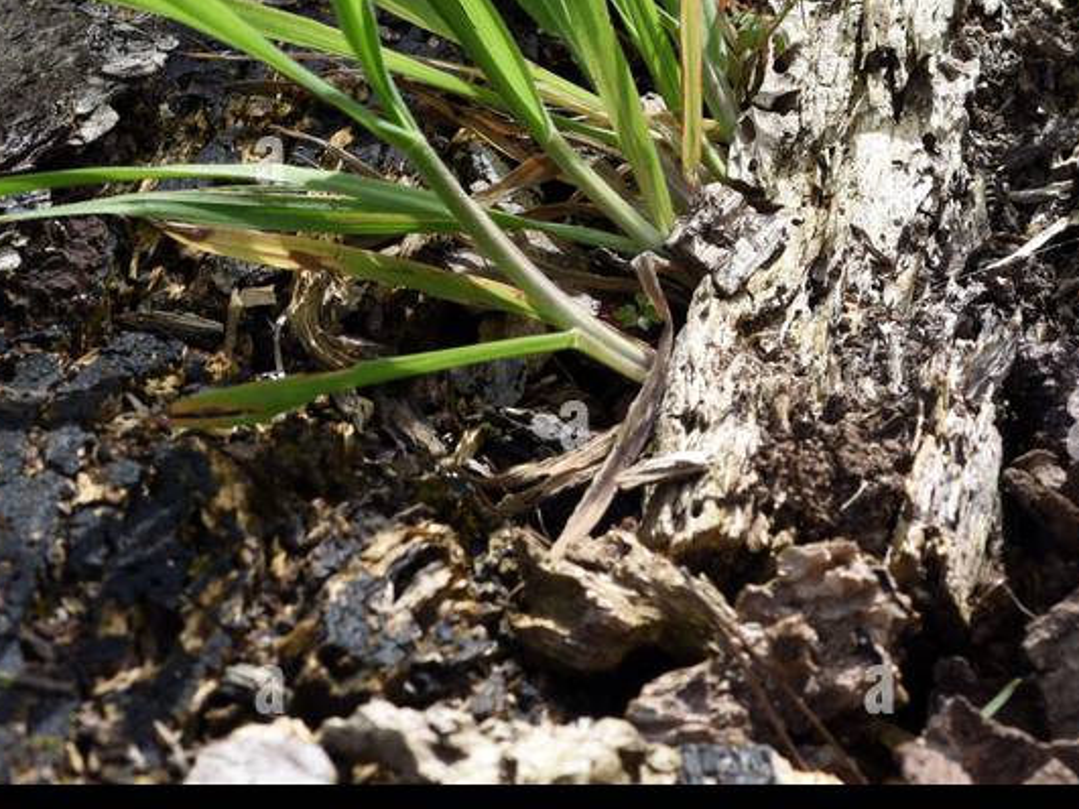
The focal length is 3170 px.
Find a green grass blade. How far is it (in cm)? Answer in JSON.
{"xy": [348, 379], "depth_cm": 60.2}
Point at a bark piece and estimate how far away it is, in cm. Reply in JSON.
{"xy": [864, 192], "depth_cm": 64.8}
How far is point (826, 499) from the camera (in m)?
0.602
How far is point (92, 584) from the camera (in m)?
0.596
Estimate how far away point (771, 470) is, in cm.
60.5
